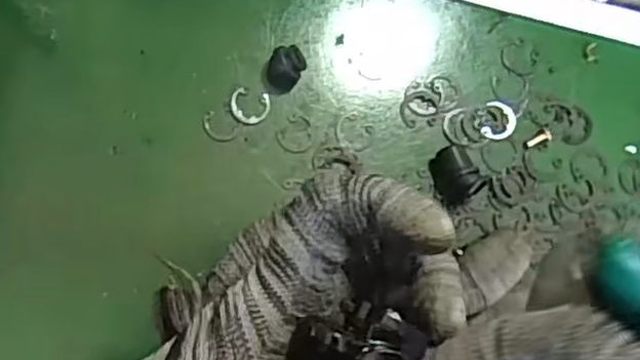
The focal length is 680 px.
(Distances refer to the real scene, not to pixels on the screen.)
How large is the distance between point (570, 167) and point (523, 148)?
1.01 inches

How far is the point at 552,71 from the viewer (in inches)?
13.90

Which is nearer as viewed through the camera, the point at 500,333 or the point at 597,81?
the point at 500,333

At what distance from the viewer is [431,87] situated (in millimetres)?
341

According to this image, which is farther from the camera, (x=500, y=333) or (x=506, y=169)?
(x=506, y=169)

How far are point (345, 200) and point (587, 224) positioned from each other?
0.176m

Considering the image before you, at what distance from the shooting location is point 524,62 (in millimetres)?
352

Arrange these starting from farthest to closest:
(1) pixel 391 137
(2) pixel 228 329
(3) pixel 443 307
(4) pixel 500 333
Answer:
(1) pixel 391 137 → (3) pixel 443 307 → (2) pixel 228 329 → (4) pixel 500 333

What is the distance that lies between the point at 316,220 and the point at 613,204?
0.194 m

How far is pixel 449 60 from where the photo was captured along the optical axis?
344mm

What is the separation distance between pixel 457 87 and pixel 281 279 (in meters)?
0.171

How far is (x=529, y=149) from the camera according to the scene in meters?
0.345

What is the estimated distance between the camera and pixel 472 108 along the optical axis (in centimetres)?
34.5

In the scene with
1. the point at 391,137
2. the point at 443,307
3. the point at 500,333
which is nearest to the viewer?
the point at 500,333

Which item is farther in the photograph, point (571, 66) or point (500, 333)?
point (571, 66)

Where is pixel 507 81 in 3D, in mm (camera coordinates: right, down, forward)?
(92, -49, 349)

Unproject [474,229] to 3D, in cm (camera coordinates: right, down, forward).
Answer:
(7.4, 2.4, 33.7)

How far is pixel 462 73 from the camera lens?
345mm

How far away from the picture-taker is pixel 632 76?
1.184ft

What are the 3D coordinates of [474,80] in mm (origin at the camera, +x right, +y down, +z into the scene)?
(76, -49, 346)

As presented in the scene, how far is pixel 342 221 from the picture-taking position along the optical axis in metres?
0.221

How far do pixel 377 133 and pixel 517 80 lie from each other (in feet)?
0.252
